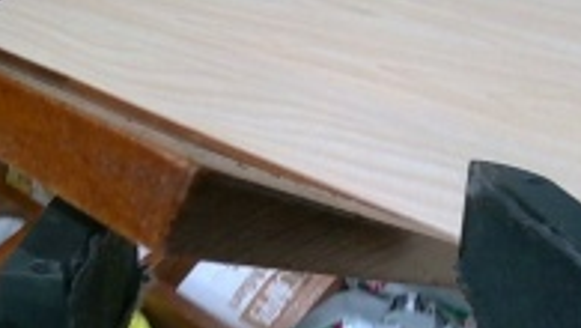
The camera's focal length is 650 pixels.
So is the surface at (162, 43) further from the camera than 30cm, would you say? Return a boolean.
True
Give the 3D distance separating the surface at (210, 93) and the surface at (350, 49). Use cm. Number only.
10.0
Which of the two, the surface at (37, 284) or the surface at (210, 93), is further from the camera?
surface at (210, 93)
How far away from the viewer does the surface at (350, 49) sit in cm? Number only.
44.3
Ranking the surface at (141, 219) and the surface at (439, 61) by distance from the camera, which comes out farther?
surface at (439, 61)
Depth reading at the surface at (451, 13) in cm? Number only.
46.0
